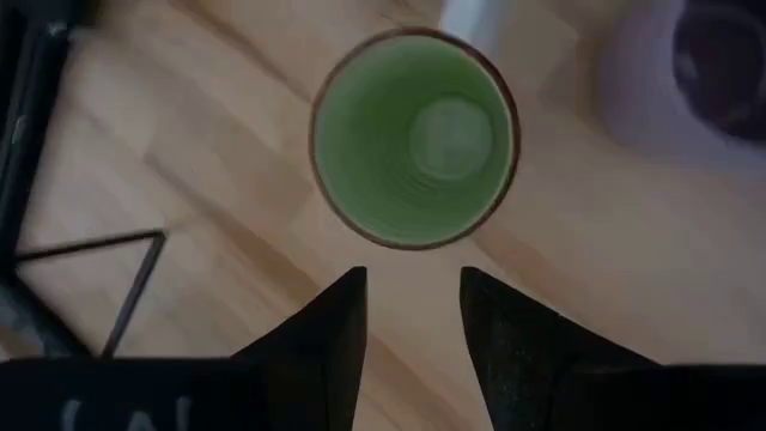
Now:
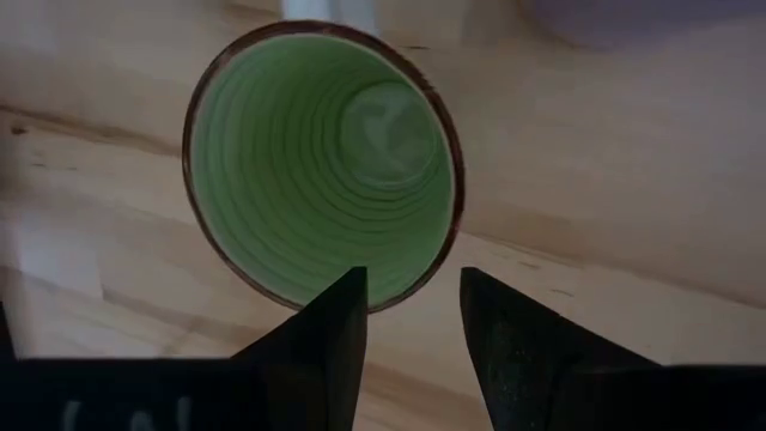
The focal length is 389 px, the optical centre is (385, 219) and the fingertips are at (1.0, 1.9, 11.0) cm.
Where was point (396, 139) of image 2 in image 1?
[455, 145]
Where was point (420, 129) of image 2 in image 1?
[475, 145]
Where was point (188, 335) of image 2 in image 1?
[199, 219]
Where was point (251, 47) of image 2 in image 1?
[414, 36]
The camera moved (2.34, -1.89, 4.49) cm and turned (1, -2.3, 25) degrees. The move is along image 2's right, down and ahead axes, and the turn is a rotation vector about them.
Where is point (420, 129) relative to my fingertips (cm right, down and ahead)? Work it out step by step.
In image 1: (475, 145)
Lens distortion: small
Corrected for the turn = (475, 145) rotated by (-1, 2.3, -25) degrees = (452, 117)
Shift in x = 452 - 420 = 32 px
Pixels from centre = 452 - 385 = 67 px
Depth = (focal length * move right - pixels from centre * move ahead) / shift = (389 * 2.34 - 67 * 4.49) / 32 = (910.26 - 300.83) / 32 = 609.43 / 32 = 19.0 cm
Right of the camera = (x - centre x) * depth / focal length = (420 - 385) * 19.0 / 389 = 1.7 cm
Down from the camera = (y - centre y) * depth / focal length = (129 - 219) * 19.0 / 389 = -4.4 cm
From the fingertips = (right, down, depth) - fingertips = (1.7, -4.4, 19.0) - (1.0, 1.9, 11.0) = (0.7, -6.3, 8.0) cm
Between the fingers? no
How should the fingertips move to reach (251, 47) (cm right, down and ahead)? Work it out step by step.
In image 1: (414, 36)
Lens distortion: small
Corrected for the turn = (414, 36) rotated by (-1, 2.3, -25) degrees = (351, 46)
Shift in x = 351 - 251 = 100 px
Pixels from centre = 351 - 385 = -34 px
Depth = (focal length * move right - pixels from centre * move ahead) / shift = (389 * 2.34 - (-34) * 4.49) / 100 = (910.26 - (-152.66)) / 100 = 1062.92 / 100 = 10.6 cm
Right of the camera = (x - centre x) * depth / focal length = (251 - 385) * 10.6 / 389 = -3.7 cm
Down from the camera = (y - centre y) * depth / focal length = (47 - 219) * 10.6 / 389 = -4.7 cm
From the fingertips = (right, down, depth) - fingertips = (-3.7, -4.7, 10.6) - (1.0, 1.9, 11.0) = (-4.7, -6.6, -0.4) cm
Between the fingers? no
